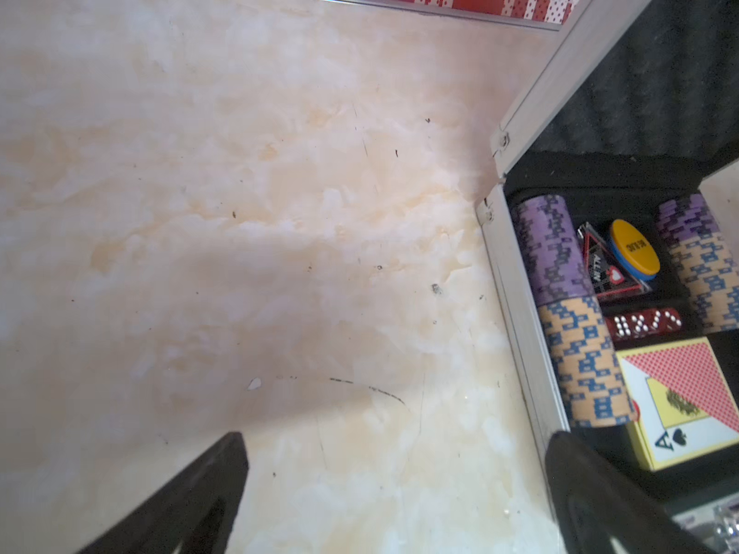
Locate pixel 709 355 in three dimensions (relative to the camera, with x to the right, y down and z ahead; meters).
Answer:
(0.227, 0.049, 0.190)

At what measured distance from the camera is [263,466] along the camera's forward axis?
0.553 ft

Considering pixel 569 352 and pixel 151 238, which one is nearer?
pixel 569 352

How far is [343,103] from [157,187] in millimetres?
151

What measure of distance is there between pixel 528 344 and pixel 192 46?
32.9 centimetres

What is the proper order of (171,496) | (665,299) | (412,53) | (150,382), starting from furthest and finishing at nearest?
(412,53) → (665,299) → (150,382) → (171,496)

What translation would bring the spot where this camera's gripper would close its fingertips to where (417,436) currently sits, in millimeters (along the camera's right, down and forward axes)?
(22, 40, 89)

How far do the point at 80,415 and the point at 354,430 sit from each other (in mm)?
136

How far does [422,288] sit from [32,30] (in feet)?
1.070

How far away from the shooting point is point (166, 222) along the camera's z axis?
0.204 meters

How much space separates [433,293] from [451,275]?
0.068ft

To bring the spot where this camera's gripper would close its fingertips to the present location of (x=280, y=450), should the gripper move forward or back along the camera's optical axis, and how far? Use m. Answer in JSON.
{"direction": "forward", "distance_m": 0.076}

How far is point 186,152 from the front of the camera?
0.730ft

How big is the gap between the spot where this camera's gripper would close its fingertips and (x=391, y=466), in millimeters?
96

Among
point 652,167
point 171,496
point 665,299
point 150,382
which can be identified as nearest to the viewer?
point 171,496

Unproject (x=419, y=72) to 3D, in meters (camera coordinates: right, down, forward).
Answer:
(0.049, -0.183, 0.292)

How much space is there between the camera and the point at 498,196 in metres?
0.216

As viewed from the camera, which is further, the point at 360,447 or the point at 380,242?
the point at 380,242

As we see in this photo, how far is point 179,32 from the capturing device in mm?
259

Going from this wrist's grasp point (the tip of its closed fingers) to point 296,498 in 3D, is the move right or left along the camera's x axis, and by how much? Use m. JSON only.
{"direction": "left", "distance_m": 0.045}

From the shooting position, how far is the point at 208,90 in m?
0.244

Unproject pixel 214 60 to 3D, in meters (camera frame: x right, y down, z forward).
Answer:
(-0.122, -0.162, 0.255)

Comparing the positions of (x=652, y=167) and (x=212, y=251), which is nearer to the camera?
(x=212, y=251)

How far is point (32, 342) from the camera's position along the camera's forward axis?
172 millimetres

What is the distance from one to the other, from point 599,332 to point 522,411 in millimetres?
67

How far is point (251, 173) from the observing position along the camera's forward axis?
0.225 m

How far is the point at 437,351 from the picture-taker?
203 millimetres
